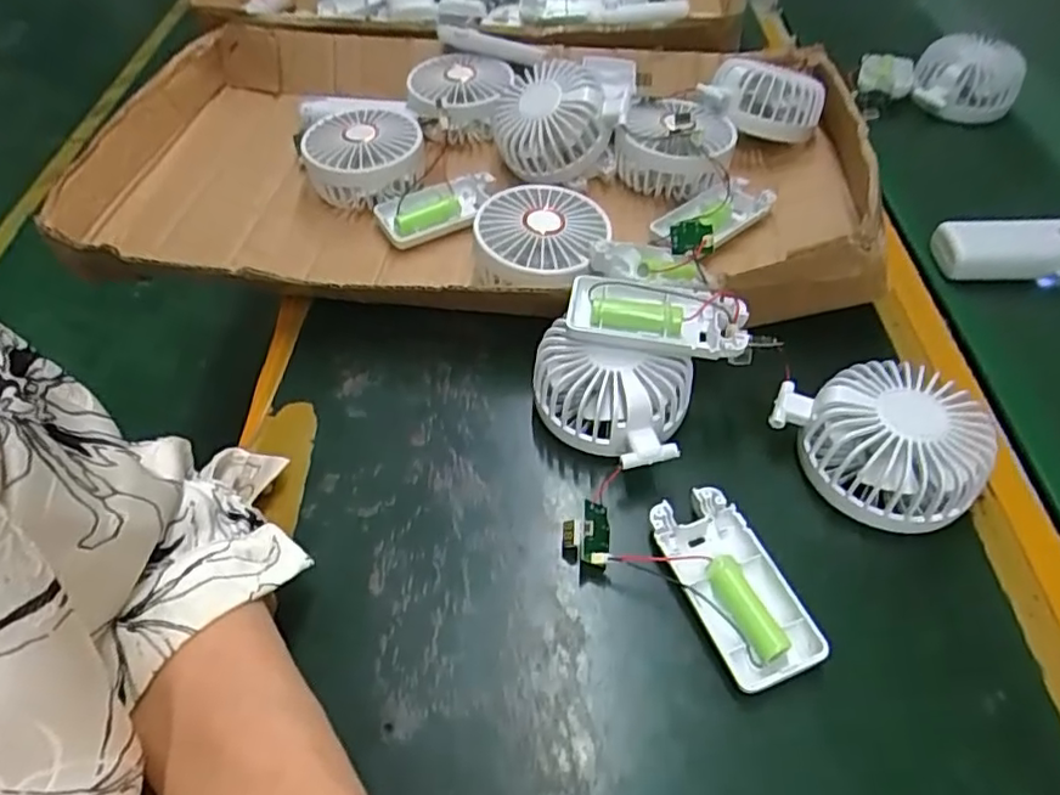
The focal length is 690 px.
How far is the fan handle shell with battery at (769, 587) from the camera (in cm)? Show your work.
Edge pixels: (692, 488), (803, 672)
Real size ~ 10.2 cm
Apparent size = sqrt((803 - 692)**2 + (672 - 488)**2) = 215 px
Distance from the camera = focal length * real size / apparent size = 690 * 10.2 / 215 = 32.7 cm
